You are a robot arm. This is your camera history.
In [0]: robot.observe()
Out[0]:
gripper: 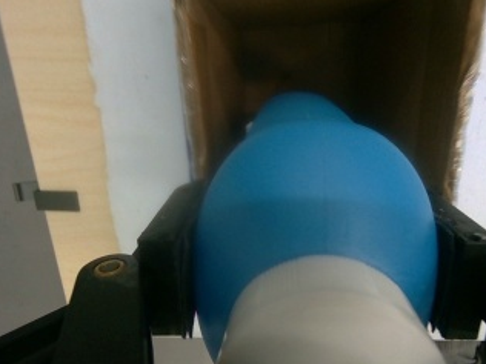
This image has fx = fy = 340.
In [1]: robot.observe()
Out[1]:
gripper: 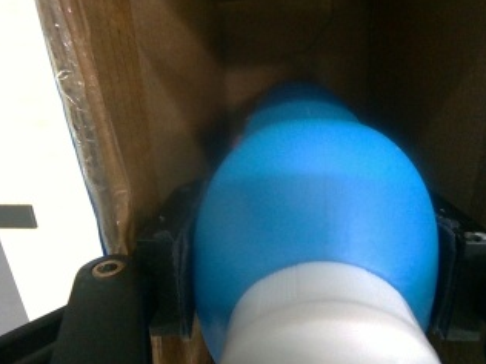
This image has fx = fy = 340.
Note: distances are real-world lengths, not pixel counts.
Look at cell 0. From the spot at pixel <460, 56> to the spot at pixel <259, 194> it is 4 inches.
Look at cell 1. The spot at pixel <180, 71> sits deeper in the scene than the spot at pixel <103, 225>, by 2 inches.
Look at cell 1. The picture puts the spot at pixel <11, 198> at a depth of 11 inches.
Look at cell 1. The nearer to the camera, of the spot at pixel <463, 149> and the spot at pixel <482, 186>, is the spot at pixel <482, 186>.
